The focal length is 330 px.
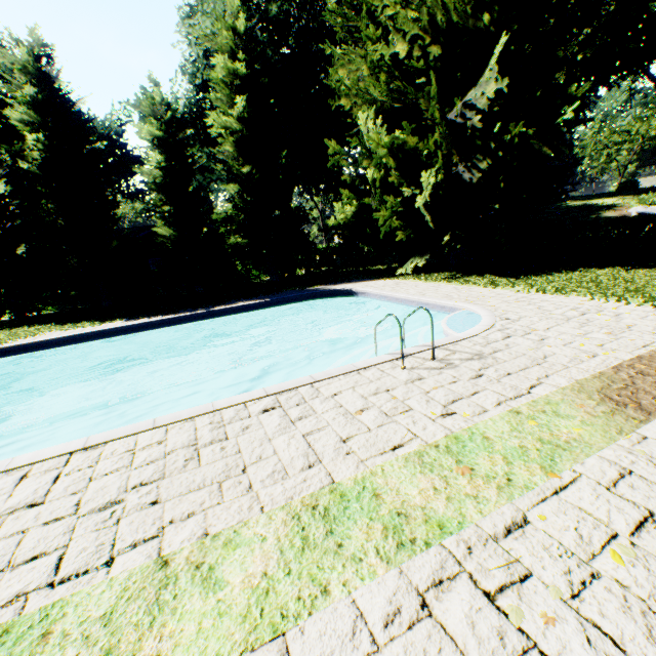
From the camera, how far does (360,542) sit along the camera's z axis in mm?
2568

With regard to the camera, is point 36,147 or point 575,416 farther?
point 36,147

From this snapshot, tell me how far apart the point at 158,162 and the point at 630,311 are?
21.7m

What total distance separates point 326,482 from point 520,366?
12.6 ft

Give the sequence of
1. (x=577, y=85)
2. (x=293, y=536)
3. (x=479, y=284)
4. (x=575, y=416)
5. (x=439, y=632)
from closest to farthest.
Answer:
(x=439, y=632) → (x=293, y=536) → (x=575, y=416) → (x=479, y=284) → (x=577, y=85)

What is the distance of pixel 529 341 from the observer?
6.31 metres

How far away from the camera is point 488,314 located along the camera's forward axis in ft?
27.6

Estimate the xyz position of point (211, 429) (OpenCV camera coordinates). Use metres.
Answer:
(-1.59, 1.39, 4.48)

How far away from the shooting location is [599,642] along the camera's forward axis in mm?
1804

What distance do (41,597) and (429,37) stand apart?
1865cm

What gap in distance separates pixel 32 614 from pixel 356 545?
7.69ft

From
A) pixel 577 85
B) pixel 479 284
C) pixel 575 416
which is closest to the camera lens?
pixel 575 416

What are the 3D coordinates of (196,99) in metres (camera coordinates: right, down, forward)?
(-10.57, -18.31, 26.33)

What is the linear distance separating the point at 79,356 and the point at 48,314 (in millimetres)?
10952

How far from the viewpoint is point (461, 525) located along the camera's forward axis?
261 cm

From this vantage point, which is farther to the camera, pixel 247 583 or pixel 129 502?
pixel 129 502

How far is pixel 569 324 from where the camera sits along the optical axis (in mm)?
7039

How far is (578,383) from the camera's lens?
4.57 m

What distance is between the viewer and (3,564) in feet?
9.02

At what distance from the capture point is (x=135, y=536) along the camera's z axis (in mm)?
2869

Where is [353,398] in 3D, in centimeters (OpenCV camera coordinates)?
(38, 105, 491)

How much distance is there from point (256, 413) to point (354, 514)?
2346 mm
